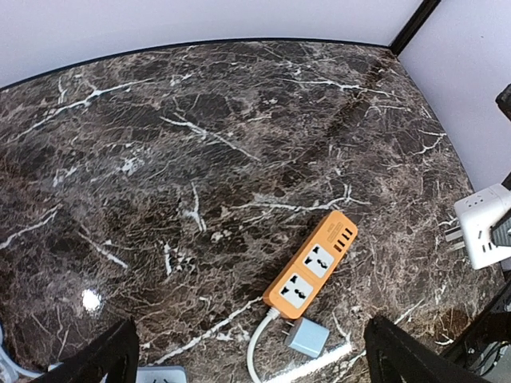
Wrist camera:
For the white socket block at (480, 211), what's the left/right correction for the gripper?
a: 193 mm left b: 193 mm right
b
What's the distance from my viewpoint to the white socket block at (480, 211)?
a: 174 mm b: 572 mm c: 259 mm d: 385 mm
a
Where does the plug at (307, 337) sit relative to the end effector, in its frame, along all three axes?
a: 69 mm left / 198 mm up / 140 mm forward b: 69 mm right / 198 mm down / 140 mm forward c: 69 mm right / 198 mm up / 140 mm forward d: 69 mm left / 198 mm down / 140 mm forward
b
